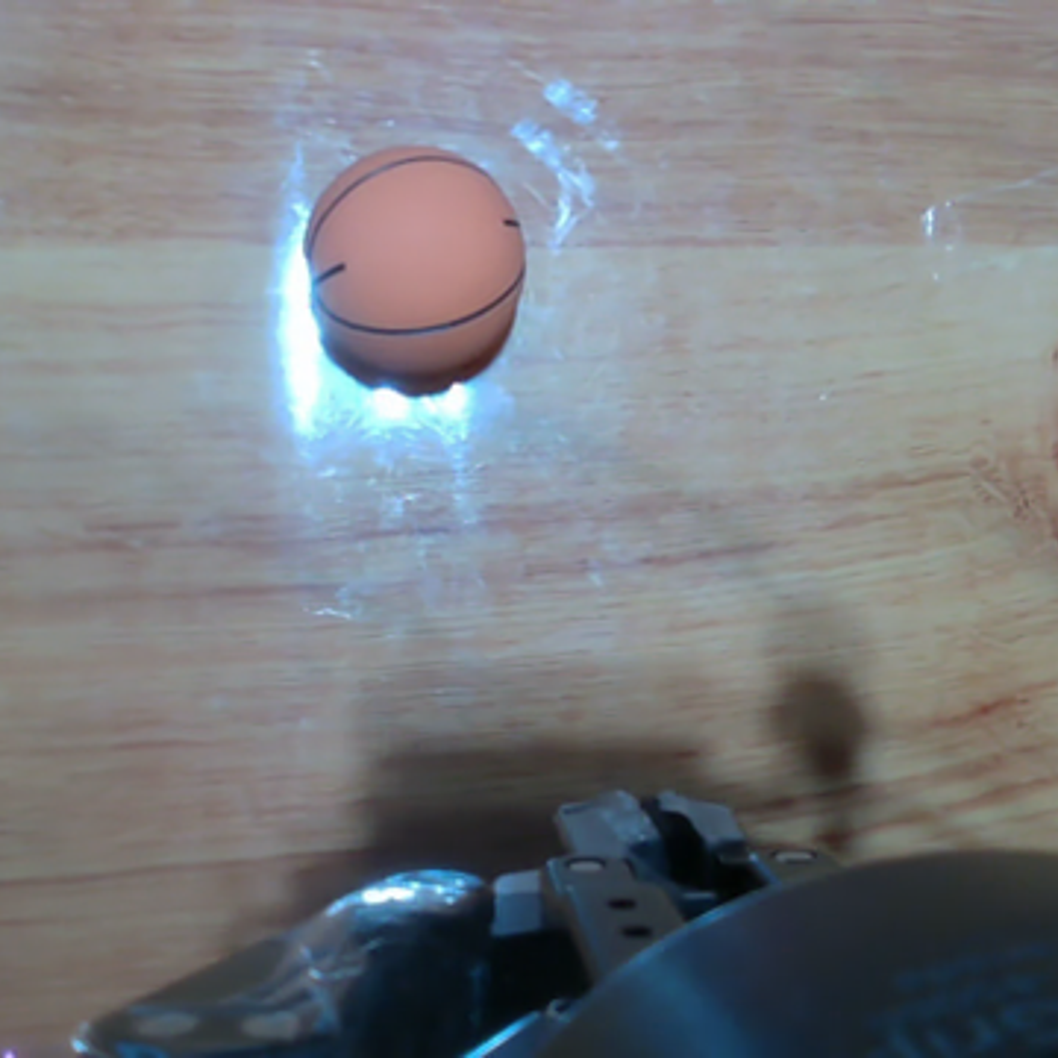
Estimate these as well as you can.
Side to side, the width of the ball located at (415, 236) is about 6 cm.
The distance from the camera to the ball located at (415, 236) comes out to 33 cm.
